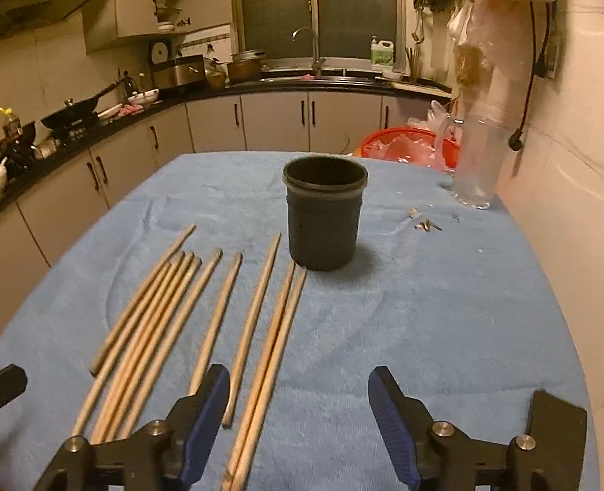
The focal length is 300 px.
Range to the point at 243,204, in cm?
42.8 cm

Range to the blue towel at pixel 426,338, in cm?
23.8 cm

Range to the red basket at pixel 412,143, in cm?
73.6 cm

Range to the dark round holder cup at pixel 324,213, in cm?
26.5 cm

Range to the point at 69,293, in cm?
28.7 cm

